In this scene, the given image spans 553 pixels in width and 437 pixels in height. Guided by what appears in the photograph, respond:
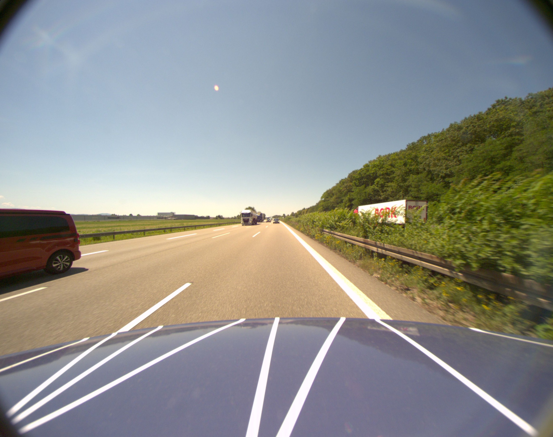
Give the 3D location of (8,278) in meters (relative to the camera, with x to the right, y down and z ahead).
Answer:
(-6.73, 1.44, 4.86)

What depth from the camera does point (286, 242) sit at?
12955 millimetres

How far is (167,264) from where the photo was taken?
24.8ft

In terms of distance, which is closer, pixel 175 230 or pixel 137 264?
pixel 137 264

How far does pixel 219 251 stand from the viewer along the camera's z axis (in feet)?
33.6

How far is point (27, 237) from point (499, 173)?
4632 centimetres

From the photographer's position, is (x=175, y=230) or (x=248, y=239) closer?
(x=248, y=239)

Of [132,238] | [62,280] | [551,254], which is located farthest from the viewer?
[132,238]

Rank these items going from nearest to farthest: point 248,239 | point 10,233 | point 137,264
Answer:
1. point 10,233
2. point 137,264
3. point 248,239

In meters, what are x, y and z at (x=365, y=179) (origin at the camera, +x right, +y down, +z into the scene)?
(32.56, -15.13, 72.14)

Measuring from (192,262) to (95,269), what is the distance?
10.7 ft

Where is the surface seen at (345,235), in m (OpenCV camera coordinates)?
(3.39, 0.72, 9.63)

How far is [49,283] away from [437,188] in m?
51.4

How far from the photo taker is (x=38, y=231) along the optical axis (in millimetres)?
5484

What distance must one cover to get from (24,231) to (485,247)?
34.6 ft

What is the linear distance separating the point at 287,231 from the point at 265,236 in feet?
19.1

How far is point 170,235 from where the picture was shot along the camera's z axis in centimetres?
2293

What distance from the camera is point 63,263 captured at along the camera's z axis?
6.13 metres

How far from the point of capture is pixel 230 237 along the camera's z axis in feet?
57.0

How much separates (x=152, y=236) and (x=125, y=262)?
15.1m

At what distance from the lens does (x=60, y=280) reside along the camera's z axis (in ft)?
19.2

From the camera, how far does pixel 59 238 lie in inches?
238

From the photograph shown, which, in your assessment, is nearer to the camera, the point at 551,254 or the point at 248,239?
the point at 551,254
